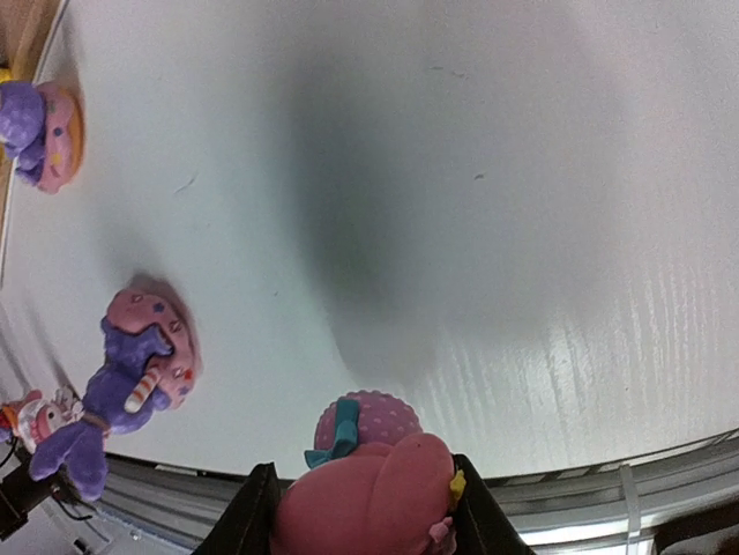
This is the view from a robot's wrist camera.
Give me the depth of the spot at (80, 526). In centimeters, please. 47.5 cm
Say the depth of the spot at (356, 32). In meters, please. 0.104 m
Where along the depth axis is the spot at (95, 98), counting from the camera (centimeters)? 15.2 cm
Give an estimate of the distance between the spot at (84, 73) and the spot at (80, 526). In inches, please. 28.2 in
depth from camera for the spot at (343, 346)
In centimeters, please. 14.3 cm
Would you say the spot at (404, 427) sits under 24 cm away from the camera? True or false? true
